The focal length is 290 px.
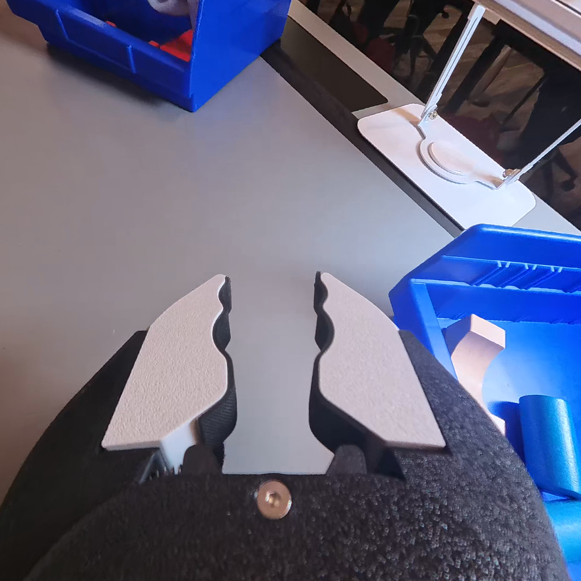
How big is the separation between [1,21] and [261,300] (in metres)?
0.438

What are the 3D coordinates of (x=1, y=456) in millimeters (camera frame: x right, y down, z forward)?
(-155, 89, 144)

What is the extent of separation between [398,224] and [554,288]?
14.0 centimetres

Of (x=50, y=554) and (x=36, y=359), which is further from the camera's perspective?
(x=36, y=359)

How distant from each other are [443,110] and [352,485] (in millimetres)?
2113

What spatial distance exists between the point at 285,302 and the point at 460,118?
189.3cm

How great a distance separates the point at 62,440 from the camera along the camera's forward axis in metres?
0.059

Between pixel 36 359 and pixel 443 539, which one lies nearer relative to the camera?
pixel 443 539

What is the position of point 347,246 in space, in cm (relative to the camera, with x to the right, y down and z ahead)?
(5.3, -4.1, 28.5)

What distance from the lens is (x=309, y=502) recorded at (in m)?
0.049

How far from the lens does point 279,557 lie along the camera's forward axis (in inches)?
1.67

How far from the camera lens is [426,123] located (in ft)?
1.406

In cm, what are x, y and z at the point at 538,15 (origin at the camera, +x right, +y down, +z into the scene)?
(19.5, -21.8, 24.8)

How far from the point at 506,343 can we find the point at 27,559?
33.1 centimetres

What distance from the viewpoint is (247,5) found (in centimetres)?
30.6

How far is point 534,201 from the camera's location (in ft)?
1.344

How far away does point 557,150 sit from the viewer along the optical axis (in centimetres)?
175.3

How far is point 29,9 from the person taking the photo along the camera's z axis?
0.885 ft

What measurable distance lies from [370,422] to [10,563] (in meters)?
0.068

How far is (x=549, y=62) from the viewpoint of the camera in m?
1.220
